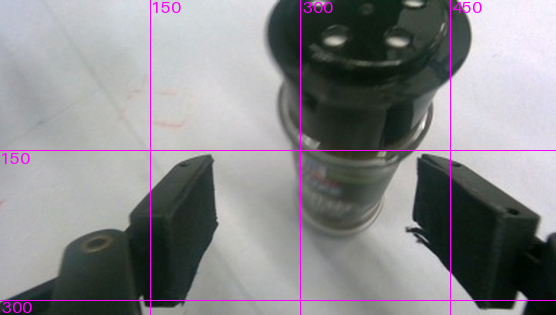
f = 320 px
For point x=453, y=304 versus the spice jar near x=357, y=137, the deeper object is point x=453, y=304.
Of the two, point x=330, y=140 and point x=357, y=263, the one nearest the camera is point x=330, y=140.
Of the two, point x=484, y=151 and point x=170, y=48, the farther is point x=170, y=48.
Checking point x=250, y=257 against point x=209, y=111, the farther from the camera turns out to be point x=209, y=111.
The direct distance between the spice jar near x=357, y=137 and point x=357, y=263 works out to 8.7 cm.
